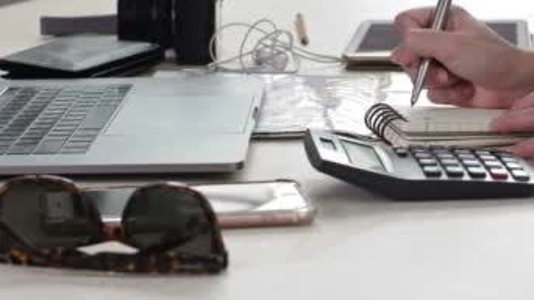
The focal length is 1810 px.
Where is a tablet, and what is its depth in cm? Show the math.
Location: (388, 39)
Edges: (344, 50), (526, 30)
Size in the image = sqrt((526 - 344)^2 + (50 - 30)^2) = 183 px
True size: about 16.7 cm
Distance = focal length * true size / size in the image = 1810 * 16.7 / 183 = 165.2 cm
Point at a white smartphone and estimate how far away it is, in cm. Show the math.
Location: (228, 202)
Edges: (88, 196), (313, 207)
Size in the image = sqrt((313 - 88)^2 + (207 - 196)^2) = 225 px
True size: about 13.6 cm
Distance = focal length * true size / size in the image = 1810 * 13.6 / 225 = 109.4 cm
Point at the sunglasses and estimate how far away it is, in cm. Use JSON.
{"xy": [78, 225], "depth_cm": 101.6}
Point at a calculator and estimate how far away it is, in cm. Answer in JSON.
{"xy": [420, 167], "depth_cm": 115.5}
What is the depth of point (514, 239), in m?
1.07
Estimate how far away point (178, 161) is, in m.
1.18
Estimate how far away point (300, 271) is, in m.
1.02
